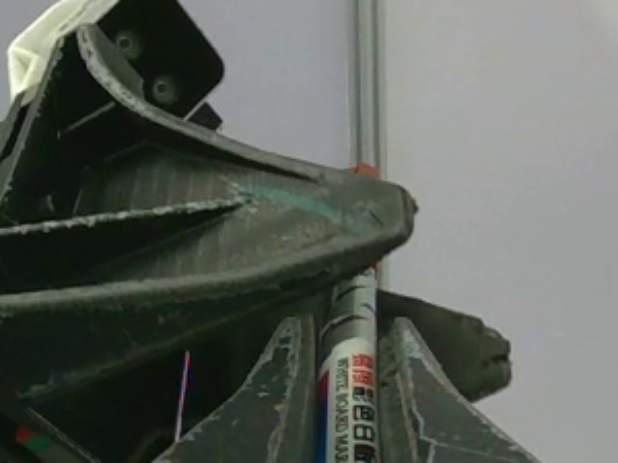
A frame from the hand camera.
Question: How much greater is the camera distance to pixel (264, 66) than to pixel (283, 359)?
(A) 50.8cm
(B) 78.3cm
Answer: B

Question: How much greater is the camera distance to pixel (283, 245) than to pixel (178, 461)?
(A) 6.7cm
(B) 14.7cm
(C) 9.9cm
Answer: A

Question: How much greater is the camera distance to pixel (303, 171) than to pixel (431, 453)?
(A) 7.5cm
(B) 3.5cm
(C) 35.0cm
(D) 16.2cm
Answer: A

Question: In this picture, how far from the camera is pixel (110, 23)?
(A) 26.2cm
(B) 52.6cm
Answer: A

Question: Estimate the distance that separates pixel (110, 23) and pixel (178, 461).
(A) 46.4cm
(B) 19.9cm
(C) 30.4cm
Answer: B

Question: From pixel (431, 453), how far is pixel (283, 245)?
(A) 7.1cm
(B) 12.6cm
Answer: A

